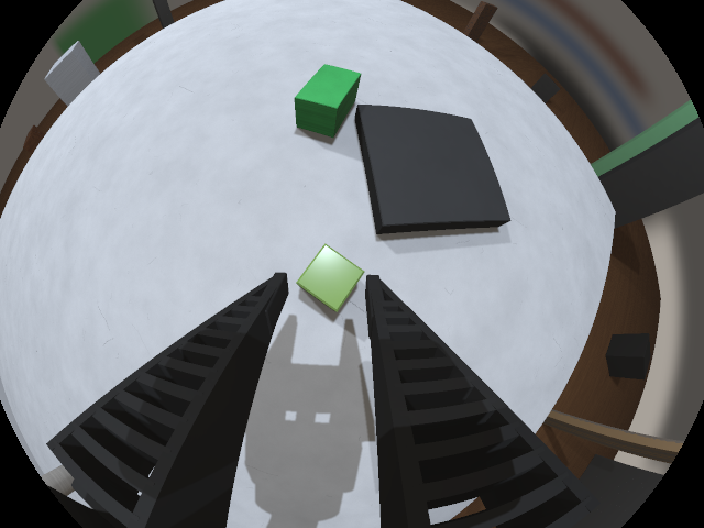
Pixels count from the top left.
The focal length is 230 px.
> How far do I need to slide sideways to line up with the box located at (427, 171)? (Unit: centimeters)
Around 7.7 centimeters to the right.
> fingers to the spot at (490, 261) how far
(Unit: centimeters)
Roughly 17.7 centimeters.
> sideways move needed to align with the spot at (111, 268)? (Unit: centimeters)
23.2 centimeters to the left.
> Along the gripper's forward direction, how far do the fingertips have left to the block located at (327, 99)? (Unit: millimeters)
Close to 116 millimeters.
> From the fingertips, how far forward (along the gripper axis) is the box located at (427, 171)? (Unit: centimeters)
Estimated 10.9 centimeters.
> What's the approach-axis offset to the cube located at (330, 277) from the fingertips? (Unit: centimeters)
3.7 centimeters more.
